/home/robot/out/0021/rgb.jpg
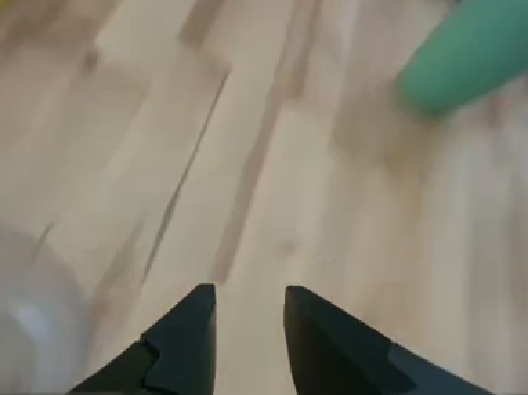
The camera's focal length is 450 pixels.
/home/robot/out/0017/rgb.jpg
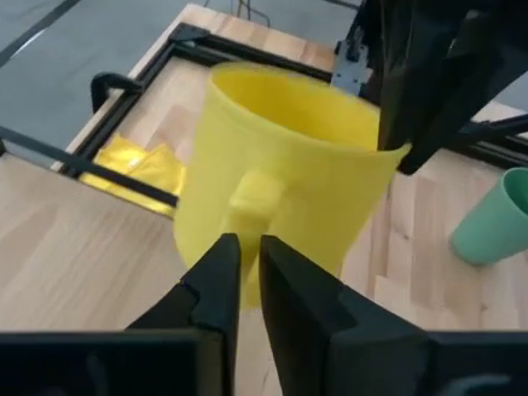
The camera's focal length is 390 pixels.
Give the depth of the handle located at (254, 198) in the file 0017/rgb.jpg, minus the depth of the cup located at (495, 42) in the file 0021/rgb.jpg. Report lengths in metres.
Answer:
-0.187
